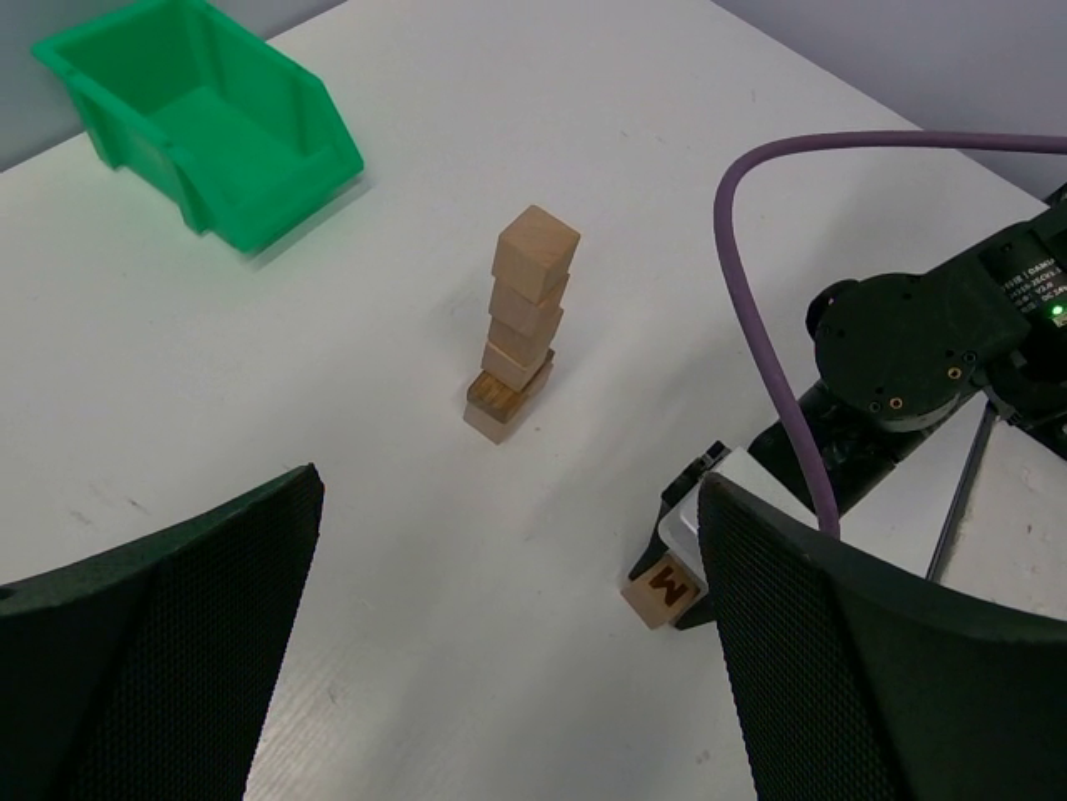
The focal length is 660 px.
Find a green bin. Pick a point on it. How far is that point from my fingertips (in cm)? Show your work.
Where the fingertips would meet: pixel (504, 482), depth ≈ 14.9 cm
Green bin: pixel (202, 117), depth ≈ 51.9 cm
Forward = object depth − fingertip depth = 51.9 − 14.9 = 37.0 cm
Right of the fingertips ≈ -25.8 cm
Down from the fingertips ≈ -24.8 cm
Distance = √(forward² + right² + down²) = √(37.0² + (-25.8)² + (-24.8)²) = 51.5 cm
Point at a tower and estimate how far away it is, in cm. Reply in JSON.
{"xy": [520, 324], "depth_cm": 35.1}
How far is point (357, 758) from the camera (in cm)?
33.9
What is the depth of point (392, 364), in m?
0.452
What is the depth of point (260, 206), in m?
0.443
